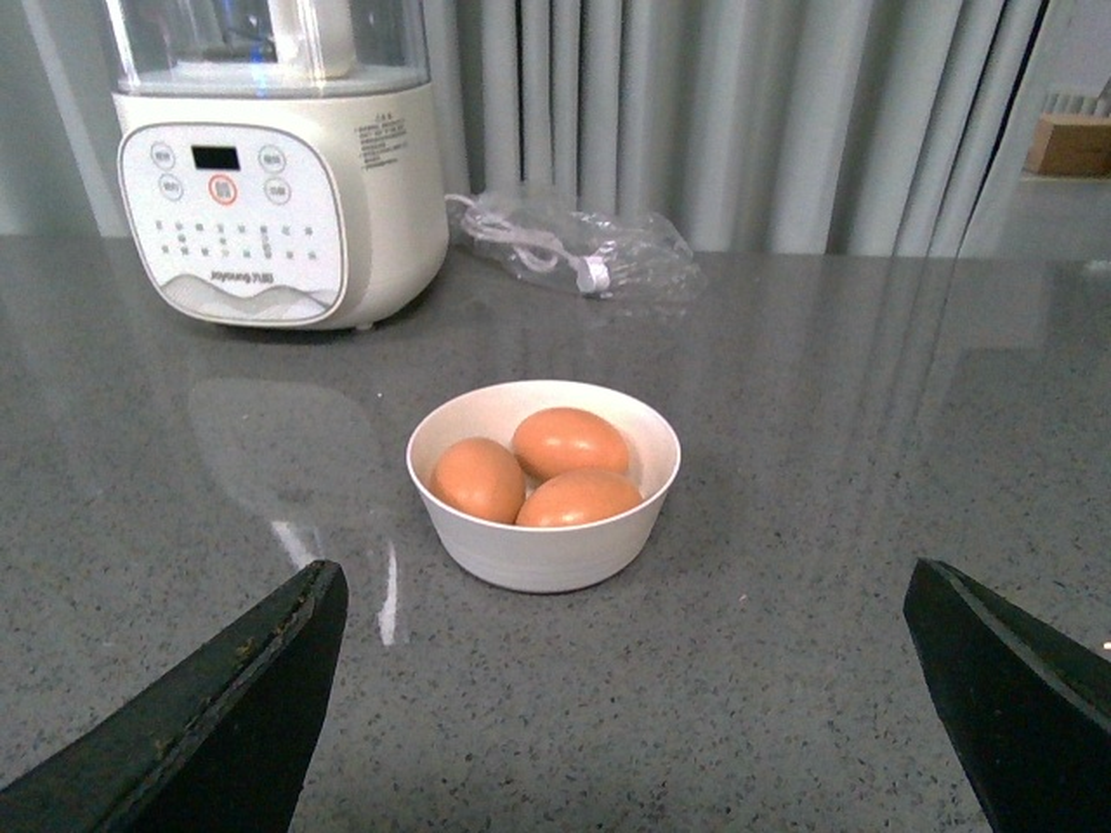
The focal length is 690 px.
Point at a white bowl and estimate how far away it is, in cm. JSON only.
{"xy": [526, 559], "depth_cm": 26.8}
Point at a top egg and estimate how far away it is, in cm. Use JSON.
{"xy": [558, 441], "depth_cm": 32.5}
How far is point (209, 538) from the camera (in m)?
0.320
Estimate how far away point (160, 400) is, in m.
0.434
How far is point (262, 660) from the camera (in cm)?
7.9
